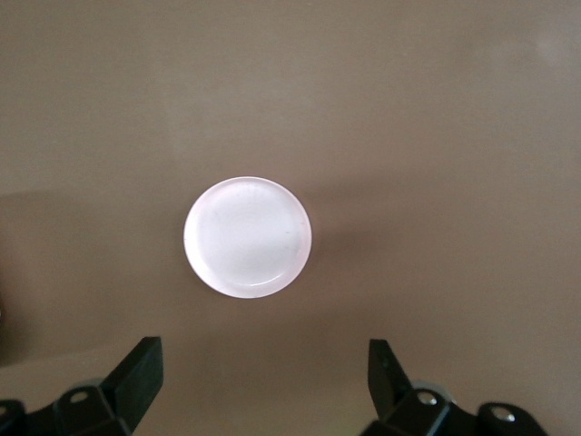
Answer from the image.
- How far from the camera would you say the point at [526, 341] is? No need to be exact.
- approximately 61 cm
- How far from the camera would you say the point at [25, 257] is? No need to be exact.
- approximately 52 cm
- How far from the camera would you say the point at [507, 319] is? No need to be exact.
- approximately 59 cm
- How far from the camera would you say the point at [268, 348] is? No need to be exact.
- approximately 57 cm
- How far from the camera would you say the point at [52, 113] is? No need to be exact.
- approximately 48 cm
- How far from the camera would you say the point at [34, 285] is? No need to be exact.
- approximately 53 cm
